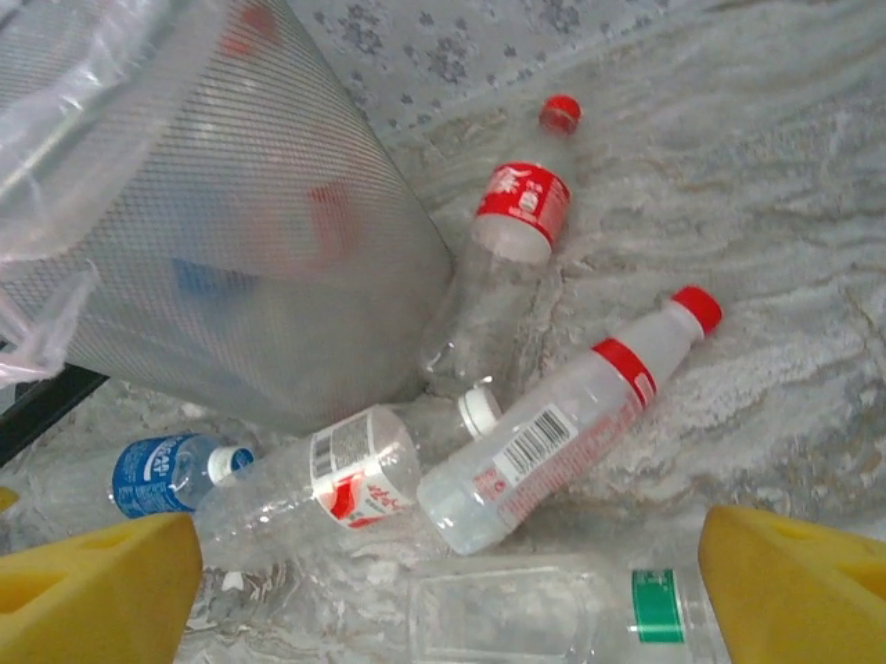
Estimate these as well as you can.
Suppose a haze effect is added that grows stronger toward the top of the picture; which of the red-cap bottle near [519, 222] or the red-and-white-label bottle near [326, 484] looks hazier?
The red-cap bottle
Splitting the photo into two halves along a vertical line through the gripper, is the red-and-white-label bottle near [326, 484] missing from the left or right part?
Right
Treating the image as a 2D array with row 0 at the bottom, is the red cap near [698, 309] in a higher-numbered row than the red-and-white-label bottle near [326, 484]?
Yes
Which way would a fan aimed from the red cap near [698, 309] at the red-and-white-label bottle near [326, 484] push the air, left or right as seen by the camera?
Left
